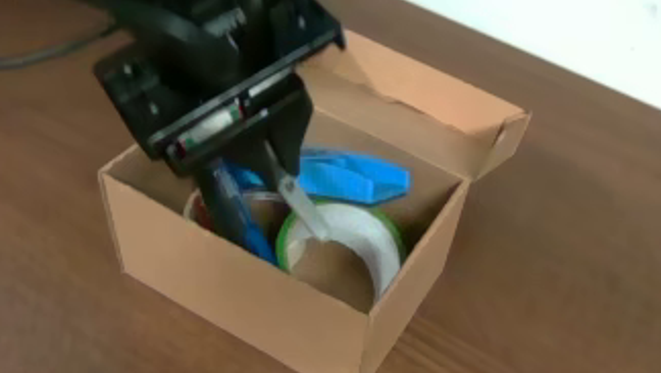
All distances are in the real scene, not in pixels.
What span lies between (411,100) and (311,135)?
12.8 centimetres

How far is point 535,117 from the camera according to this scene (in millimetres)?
653

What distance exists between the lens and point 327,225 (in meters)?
0.45

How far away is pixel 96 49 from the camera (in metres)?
0.67

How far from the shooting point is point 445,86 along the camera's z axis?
56.4 centimetres

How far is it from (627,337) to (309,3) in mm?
346

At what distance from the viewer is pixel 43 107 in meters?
0.61

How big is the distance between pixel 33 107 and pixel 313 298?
0.37m

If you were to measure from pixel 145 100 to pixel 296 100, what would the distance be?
0.07 m

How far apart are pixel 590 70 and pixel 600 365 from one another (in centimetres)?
36.8

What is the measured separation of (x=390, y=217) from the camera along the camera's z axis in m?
0.49

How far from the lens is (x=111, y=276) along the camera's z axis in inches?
19.20

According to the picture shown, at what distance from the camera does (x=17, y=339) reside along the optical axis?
1.473 ft

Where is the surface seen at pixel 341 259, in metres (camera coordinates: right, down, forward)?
(0.010, 0.055, 0.496)

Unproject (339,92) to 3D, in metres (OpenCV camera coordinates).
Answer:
(0.009, -0.076, 0.545)

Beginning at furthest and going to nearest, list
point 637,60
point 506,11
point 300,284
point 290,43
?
point 506,11
point 637,60
point 300,284
point 290,43

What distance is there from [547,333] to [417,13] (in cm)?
43.6

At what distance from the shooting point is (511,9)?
2.351 ft

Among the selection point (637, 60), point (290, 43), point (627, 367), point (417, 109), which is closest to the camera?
point (290, 43)

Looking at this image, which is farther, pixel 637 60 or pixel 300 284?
pixel 637 60

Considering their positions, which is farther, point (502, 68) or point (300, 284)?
point (502, 68)

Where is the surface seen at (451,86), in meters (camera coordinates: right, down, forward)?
(0.105, -0.085, 0.561)

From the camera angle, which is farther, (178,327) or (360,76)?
(360,76)
